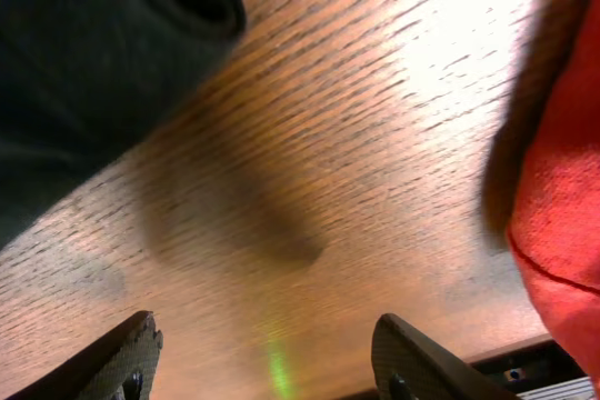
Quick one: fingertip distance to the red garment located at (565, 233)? 7.5 cm
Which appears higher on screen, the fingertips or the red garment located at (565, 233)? the red garment located at (565, 233)
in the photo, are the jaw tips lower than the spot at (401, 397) no
